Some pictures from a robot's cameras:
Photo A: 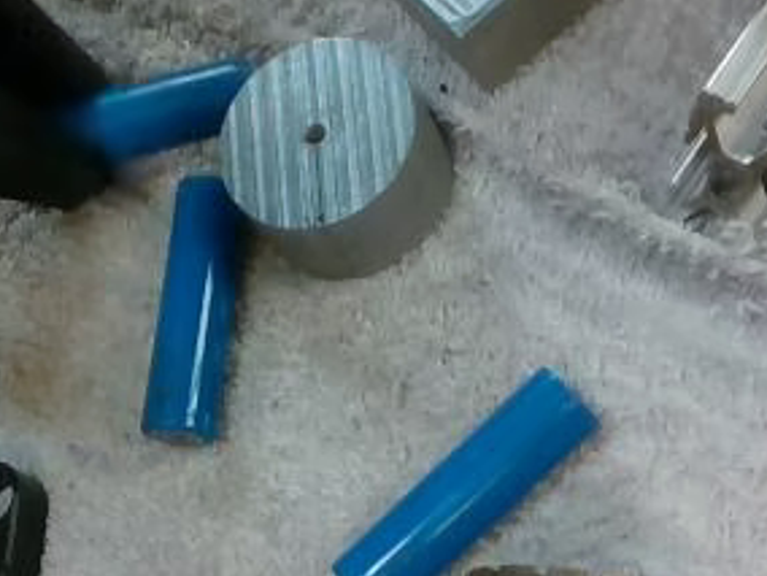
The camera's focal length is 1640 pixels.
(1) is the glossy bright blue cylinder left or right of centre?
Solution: Left.
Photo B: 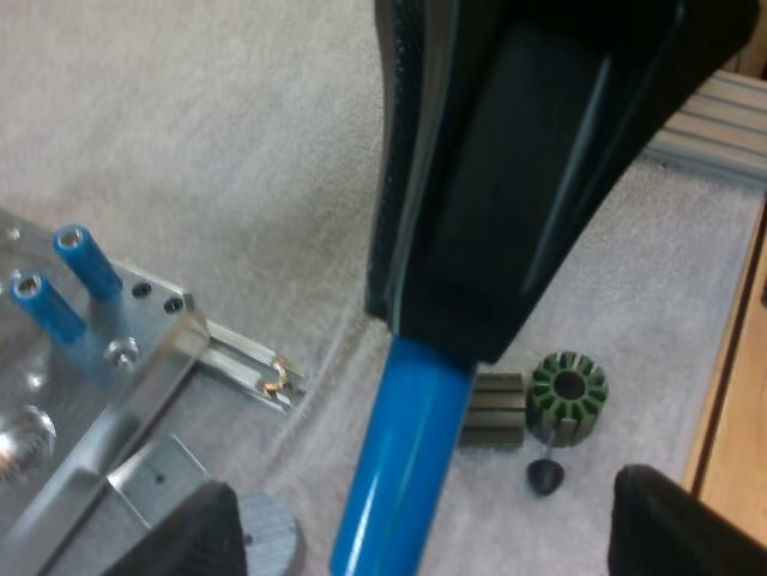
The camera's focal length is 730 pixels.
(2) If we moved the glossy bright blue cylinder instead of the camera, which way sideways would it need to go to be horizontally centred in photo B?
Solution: Right.
